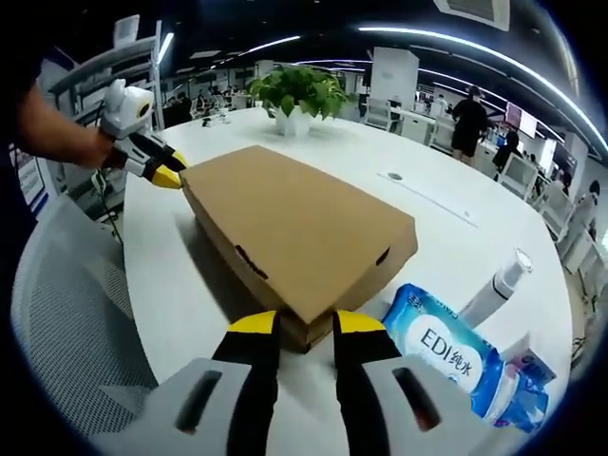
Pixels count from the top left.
From the camera's point of view, which is nearer: the spot at pixel x=413, y=182 or the spot at pixel x=147, y=250? spot at pixel x=147, y=250
I need the actual distance from the spot at pixel x=349, y=146 to the spot at pixel x=331, y=158, not the on-screen one. [cm] Leave out the unit. 15.7
In terms of depth, which comes first from the camera: the spot at pixel x=349, y=146 or the spot at pixel x=329, y=279? spot at pixel x=329, y=279
